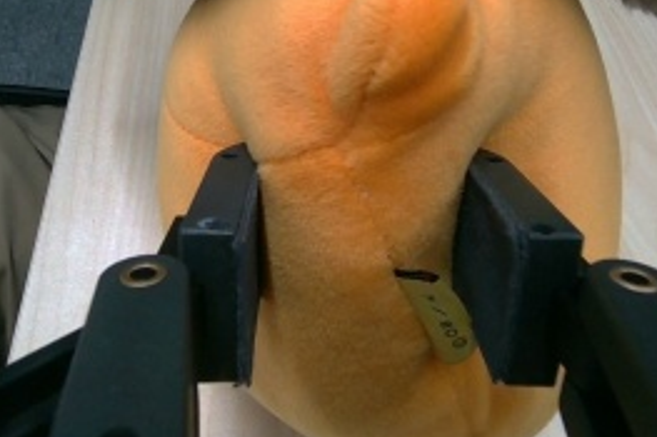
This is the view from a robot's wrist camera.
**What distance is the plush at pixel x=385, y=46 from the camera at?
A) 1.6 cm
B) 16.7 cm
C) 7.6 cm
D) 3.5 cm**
C) 7.6 cm

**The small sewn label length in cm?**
1.7 cm

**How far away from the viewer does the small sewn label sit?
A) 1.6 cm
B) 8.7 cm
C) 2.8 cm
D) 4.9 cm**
B) 8.7 cm

